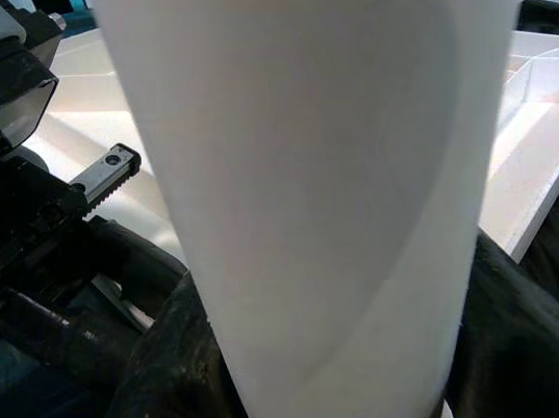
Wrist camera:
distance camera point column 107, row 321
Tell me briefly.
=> I'd say 0.115 meters.
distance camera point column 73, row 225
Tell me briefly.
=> I'd say 0.123 meters.
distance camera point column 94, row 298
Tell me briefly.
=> I'd say 0.139 meters.
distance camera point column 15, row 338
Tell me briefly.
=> I'd say 0.106 meters.
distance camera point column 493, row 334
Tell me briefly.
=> I'd say 0.058 meters.
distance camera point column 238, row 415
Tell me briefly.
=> I'd say 0.063 meters.
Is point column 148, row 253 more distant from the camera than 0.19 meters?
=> Nope.
